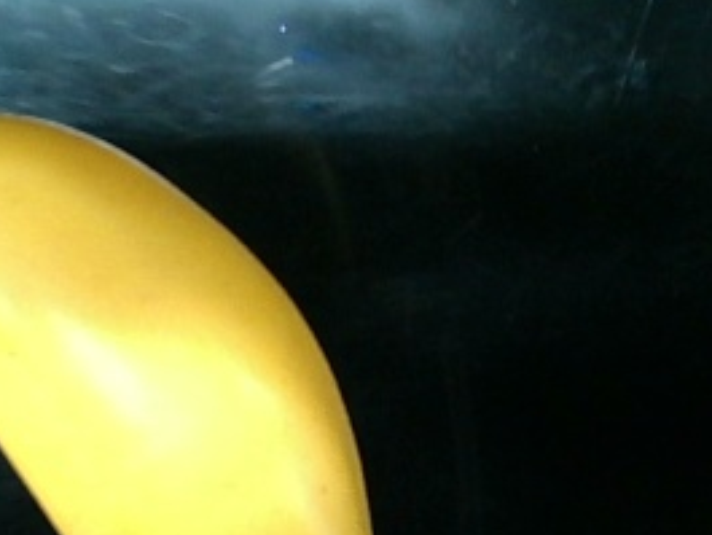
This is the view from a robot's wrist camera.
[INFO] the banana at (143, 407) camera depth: 113 mm
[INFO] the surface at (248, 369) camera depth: 117 mm
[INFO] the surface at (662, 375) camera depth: 238 mm
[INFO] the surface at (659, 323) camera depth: 235 mm
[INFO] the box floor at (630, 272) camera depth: 232 mm
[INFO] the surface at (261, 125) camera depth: 221 mm
